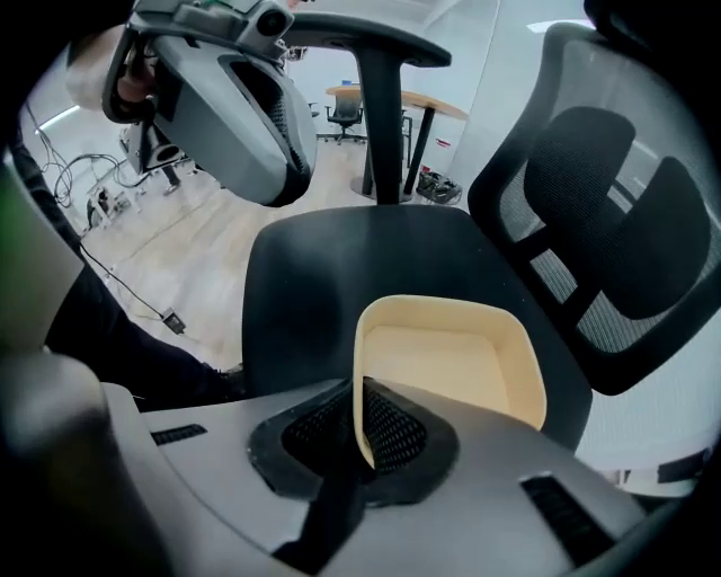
What is the Euclidean distance between the spot at pixel 423,194 and the spot at pixel 409,396 in inches?
~53.0 in
From the camera, how far is the spot at pixel 237,323 in inches?
~30.7 in
Which sits in front relative to the camera, the spot at pixel 423,194 or the spot at pixel 285,376?
The spot at pixel 285,376
